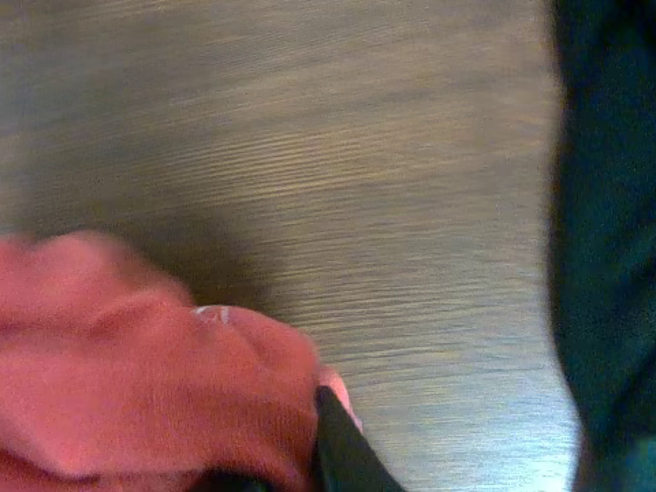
Of point <233, 48> and point <638, 427>, which is a longer way from the camera? -> Point <233, 48>
Find the distance between point <438, 178> and point <354, 448>. [centimetres] No need to be exact. -> 19 cm
If I'm looking through this camera, how far away is point <354, 448>? [centimetres] No need to be exact. -> 6 cm
What's the camera depth reading for point <578, 186>? [centimetres] No need to be exact. -> 22 cm
Give the depth of point <233, 289> relative to the camera. [centimetres] No need to be exact. -> 24 cm
how far away is point <249, 246> from the camera in this shot
[centimetres] No need to be exact. -> 24 cm
does the camera sit more than 30 cm from point <438, 178>
Answer yes or no. -> No
